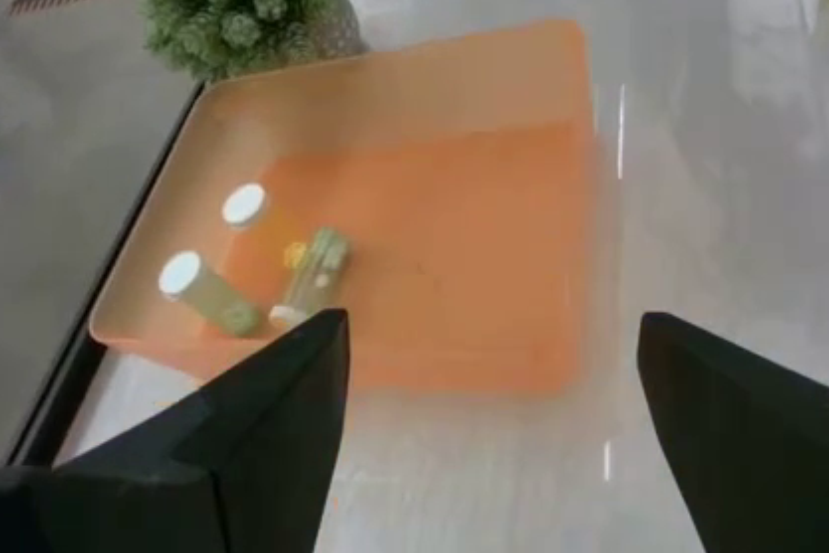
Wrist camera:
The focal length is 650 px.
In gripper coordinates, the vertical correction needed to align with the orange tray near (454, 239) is 7 cm down.
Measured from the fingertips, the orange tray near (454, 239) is 25 cm away.
